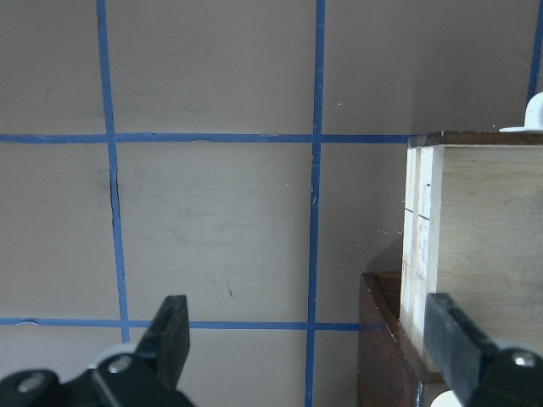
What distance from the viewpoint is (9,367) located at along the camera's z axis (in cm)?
52.0

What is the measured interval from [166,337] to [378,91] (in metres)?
0.393

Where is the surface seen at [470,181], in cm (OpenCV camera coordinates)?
(16.8, -1.8, 34.6)

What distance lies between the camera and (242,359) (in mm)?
512

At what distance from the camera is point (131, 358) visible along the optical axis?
10.2 centimetres

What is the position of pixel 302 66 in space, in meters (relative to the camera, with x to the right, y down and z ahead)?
(0.027, -0.151, 0.440)

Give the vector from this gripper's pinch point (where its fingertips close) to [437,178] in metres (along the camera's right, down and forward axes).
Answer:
(0.108, -0.057, 0.139)

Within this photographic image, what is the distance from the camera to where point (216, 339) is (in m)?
0.507

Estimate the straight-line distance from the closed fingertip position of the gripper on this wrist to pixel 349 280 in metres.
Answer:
0.342

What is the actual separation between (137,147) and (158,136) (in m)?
0.028

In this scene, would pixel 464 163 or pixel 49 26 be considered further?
pixel 49 26

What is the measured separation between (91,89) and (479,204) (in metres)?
0.421

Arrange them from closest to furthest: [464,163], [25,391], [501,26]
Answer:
1. [25,391]
2. [464,163]
3. [501,26]

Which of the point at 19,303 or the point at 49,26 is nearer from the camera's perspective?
the point at 49,26

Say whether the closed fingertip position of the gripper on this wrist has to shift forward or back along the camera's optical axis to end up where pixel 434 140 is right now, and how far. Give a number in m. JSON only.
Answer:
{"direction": "forward", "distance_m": 0.125}

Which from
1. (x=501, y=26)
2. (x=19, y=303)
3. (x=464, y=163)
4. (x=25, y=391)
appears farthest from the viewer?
(x=19, y=303)

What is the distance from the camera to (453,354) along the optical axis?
11.8 cm

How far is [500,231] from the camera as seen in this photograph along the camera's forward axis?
34.9 cm

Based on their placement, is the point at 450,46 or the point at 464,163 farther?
the point at 450,46

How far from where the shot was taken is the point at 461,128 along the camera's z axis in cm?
45.0

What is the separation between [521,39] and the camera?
1.412 ft

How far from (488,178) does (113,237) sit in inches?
16.22

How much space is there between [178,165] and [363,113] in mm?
221

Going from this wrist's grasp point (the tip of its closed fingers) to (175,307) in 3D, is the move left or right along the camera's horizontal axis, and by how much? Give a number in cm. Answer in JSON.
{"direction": "left", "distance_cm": 4.6}

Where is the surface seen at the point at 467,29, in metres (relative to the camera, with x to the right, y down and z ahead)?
(0.205, -0.188, 0.429)

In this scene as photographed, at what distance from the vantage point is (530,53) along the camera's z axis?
0.433 m

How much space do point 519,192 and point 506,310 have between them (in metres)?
0.107
